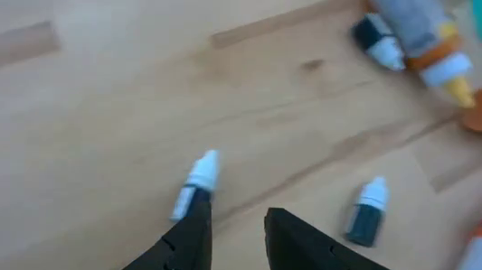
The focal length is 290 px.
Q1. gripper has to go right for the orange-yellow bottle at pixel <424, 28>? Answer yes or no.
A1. Yes.

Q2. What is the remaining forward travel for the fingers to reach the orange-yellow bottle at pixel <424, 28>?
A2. About 5.4 in.

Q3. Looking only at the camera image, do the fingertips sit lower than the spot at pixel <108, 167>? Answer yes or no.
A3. Yes.

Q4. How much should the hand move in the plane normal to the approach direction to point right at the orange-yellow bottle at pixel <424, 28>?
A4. Right: 5.6 in, then up: 3.0 in.

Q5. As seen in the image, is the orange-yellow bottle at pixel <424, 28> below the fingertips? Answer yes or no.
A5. No.

